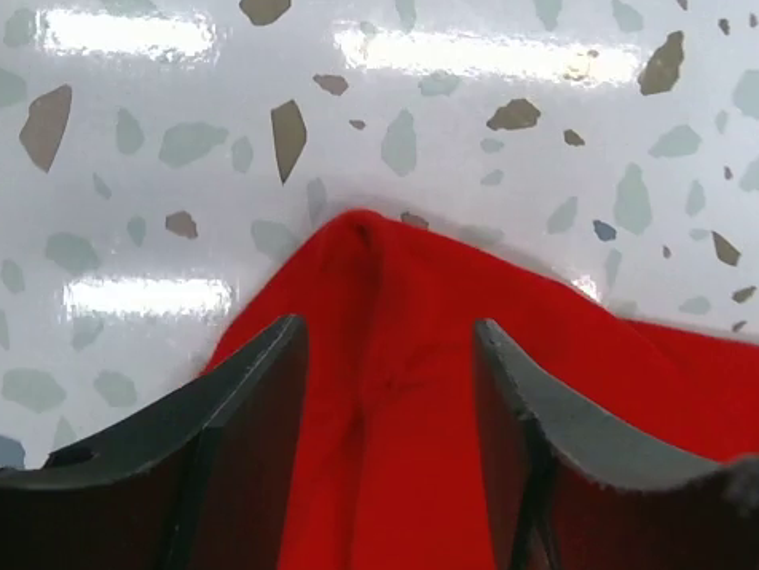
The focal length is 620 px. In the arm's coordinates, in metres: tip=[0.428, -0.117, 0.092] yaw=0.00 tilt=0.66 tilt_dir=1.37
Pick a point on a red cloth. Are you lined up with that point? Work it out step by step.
Red cloth: at (388, 529)
Going straight down, the gripper lands at: (364, 263)
Offset right in the image ≈ 0.008 m
Offset up in the image ≈ -0.103 m
Image right, in the arm's axes = (cos(yaw), sin(yaw)) = (cos(0.00), sin(0.00)) = (1.000, 0.000)
Image up, in the arm's axes = (-sin(yaw), cos(yaw)) = (0.000, 1.000)
Move = offset right · image right + offset up · image up = 0.008 · (1.000, 0.000) + (-0.103) · (0.000, 1.000) = (0.008, -0.103) m
Goal = tip + move = (0.428, -0.117) + (0.008, -0.103) = (0.436, -0.220) m
Distance to move = √(0.008² + (-0.103)²) = 0.103 m
Lined up (within 0.02 m)? 0.103 ≥ 0.02, so no
